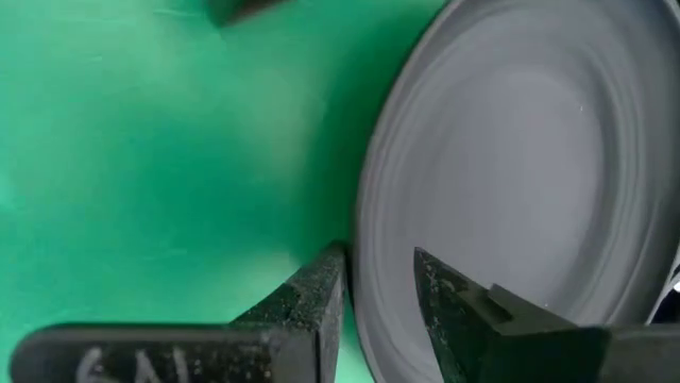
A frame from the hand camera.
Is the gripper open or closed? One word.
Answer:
Open
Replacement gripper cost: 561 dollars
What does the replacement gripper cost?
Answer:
The replacement gripper costs 561 dollars.
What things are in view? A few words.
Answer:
Grey plate, green surface, black gripper fingers, dark object at top edge
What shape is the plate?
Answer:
The plate is round.
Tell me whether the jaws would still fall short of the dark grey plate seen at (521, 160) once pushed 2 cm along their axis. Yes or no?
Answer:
Yes.
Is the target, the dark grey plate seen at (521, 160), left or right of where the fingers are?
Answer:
From what I can see, right.
